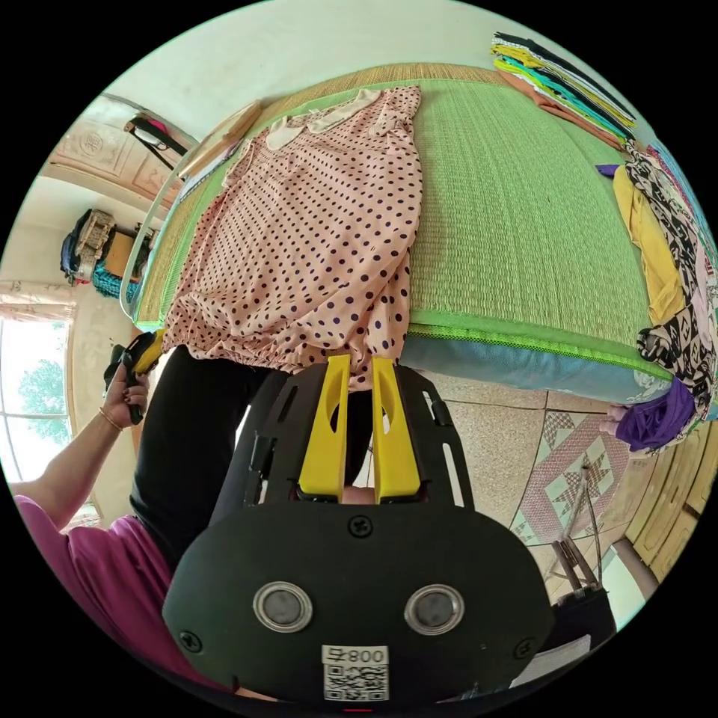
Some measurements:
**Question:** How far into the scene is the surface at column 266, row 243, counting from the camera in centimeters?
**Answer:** 28.5

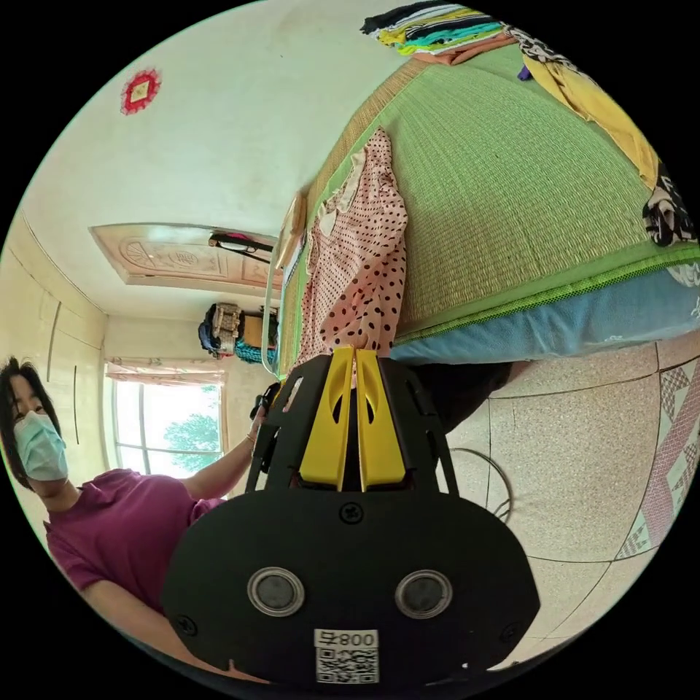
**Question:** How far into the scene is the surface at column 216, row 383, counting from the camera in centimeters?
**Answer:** 286.5

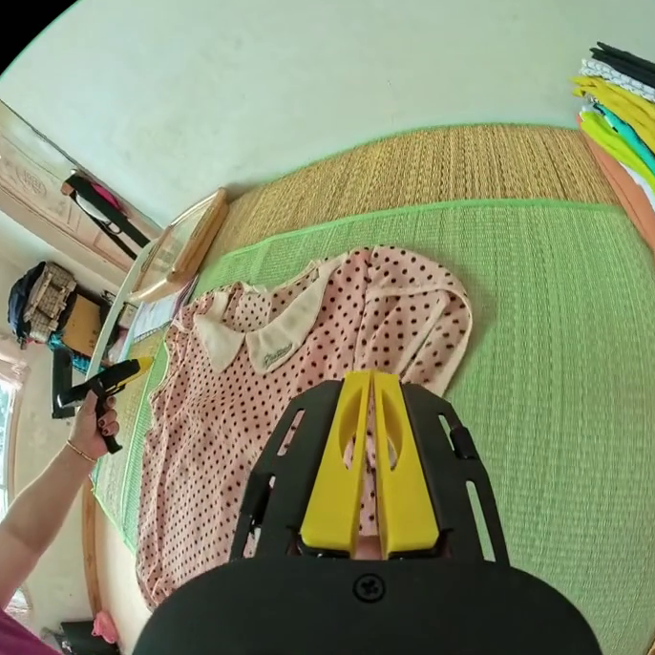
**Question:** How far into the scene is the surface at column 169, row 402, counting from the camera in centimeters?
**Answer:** 49.8

